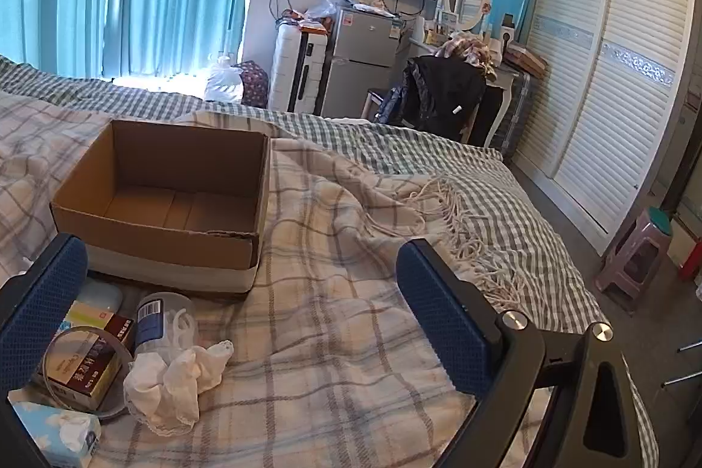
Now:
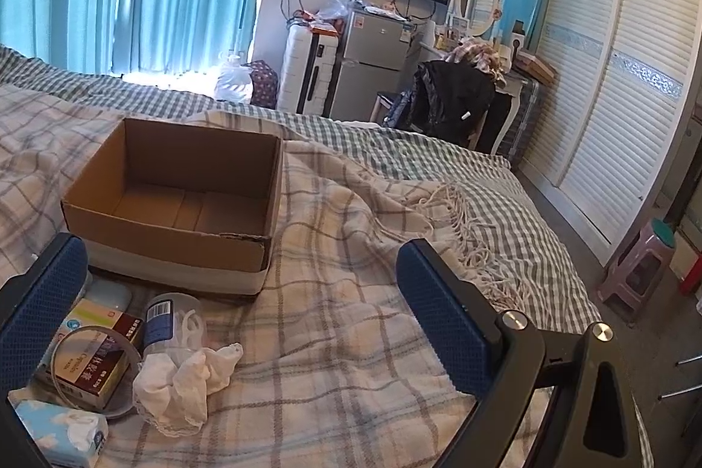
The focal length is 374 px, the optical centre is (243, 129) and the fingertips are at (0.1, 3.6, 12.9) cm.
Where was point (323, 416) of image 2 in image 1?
[316, 413]
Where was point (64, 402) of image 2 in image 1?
[57, 403]
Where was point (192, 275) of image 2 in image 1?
[183, 274]
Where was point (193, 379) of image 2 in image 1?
[183, 377]
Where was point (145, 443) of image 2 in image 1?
[138, 443]
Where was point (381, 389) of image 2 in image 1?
[375, 384]
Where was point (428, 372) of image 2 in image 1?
[422, 366]
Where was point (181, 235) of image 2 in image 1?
[170, 234]
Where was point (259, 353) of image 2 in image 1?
[251, 351]
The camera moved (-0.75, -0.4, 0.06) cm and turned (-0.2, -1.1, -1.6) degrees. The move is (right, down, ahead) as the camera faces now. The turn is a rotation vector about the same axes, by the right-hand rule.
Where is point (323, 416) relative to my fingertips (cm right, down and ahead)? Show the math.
Same point in image 1: (316, 413)
Lens distortion: too large to triangulate
Estimated depth ≈ 20.5 cm
Right of the camera ≈ 5.8 cm
Down from the camera ≈ 20.6 cm
From the fingertips = (right, down, depth) - fingertips = (5.8, 20.6, 20.5) - (0.1, 3.6, 12.9) = (5.7, 17.0, 7.6) cm
Is that point where the fingertips would close? no
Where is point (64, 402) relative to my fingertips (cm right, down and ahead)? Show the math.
Same point in image 1: (57, 403)
Lens distortion: too large to triangulate
Estimated depth ≈ 22.7 cm
Right of the camera ≈ -15.2 cm
Down from the camera ≈ 23.2 cm
From the fingertips = (right, down, depth) - fingertips = (-15.2, 23.2, 22.7) - (0.1, 3.6, 12.9) = (-15.3, 19.6, 9.8) cm
Is that point where the fingertips would close? no
